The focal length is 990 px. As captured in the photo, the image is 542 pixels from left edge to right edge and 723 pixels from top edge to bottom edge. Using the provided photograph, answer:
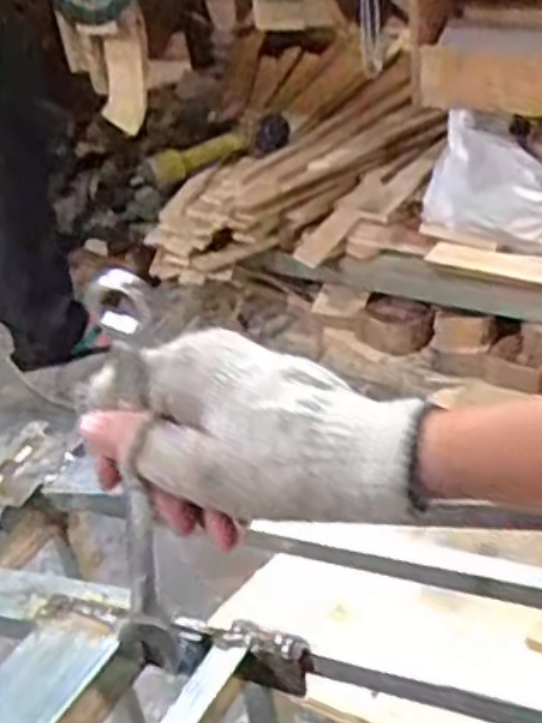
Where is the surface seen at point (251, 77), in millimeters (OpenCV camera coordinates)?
(-44, -663, 2468)

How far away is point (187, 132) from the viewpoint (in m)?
2.005

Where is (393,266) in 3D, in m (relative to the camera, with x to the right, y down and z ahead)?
(0.190, -0.144, 1.558)

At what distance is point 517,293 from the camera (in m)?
1.422

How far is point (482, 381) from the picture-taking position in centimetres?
146.3

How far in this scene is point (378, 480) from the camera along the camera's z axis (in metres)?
0.397

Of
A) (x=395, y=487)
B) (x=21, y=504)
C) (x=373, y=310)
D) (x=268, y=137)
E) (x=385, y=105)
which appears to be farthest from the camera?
(x=385, y=105)

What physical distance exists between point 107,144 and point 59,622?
1.549 meters

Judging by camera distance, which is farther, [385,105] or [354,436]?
[385,105]

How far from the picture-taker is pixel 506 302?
1.440 m

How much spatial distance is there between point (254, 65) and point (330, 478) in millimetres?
2170

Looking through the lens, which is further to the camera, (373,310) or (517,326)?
(373,310)

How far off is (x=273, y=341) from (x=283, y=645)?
121.4 cm

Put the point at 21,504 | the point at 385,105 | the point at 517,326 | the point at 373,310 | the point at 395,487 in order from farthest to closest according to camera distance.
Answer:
the point at 385,105, the point at 373,310, the point at 517,326, the point at 21,504, the point at 395,487

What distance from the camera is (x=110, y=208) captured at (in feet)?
5.918

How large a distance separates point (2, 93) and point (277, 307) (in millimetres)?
646

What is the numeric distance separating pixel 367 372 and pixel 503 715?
3.730 ft

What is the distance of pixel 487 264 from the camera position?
4.720 feet

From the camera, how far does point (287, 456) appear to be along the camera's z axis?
400 mm

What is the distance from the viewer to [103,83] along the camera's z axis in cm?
167.9

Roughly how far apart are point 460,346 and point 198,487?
3.799 ft

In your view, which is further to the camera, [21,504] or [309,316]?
[309,316]

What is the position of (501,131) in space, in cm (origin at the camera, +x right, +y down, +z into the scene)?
(32.0, -31.5, 141.9)
